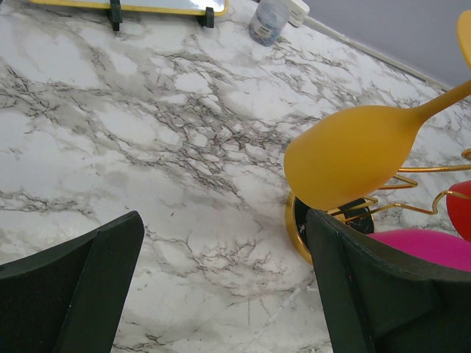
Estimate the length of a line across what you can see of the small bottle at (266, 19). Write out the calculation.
True span ≈ 5.5 cm
Endpoints: (254, 13), (282, 29)
Span in the image = sqrt((282 - 254)^2 + (29 - 13)^2) = 32 px
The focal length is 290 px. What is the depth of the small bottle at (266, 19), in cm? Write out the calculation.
Depth = focal length * true span / span in the image = 290 * 5.5 / 32 = 49.8 cm
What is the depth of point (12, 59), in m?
0.357
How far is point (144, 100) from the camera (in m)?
0.406
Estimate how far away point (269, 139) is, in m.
0.467
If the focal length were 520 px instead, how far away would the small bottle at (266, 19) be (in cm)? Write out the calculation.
Depth = focal length * true span / span in the image = 520 * 5.5 / 32 = 89.4 cm
